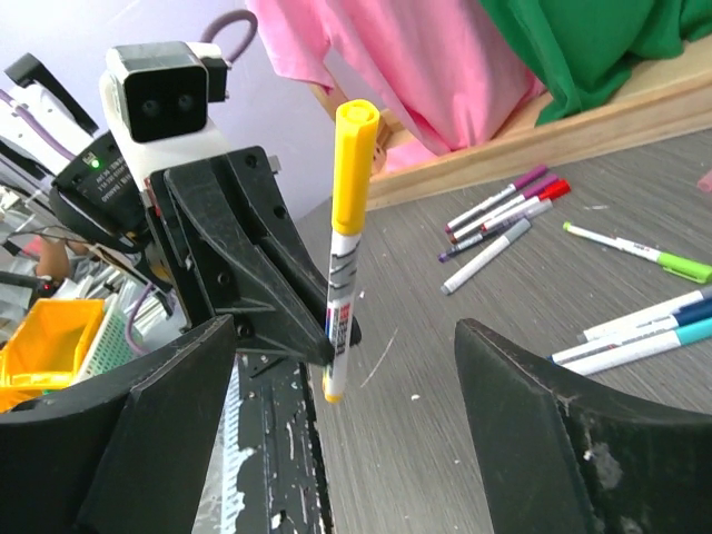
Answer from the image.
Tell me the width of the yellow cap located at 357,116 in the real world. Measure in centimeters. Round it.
~1 cm
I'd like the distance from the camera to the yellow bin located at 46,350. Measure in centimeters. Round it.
~81 cm
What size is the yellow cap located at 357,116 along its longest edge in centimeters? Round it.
~4 cm
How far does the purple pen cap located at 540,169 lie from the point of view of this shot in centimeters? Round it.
~52 cm
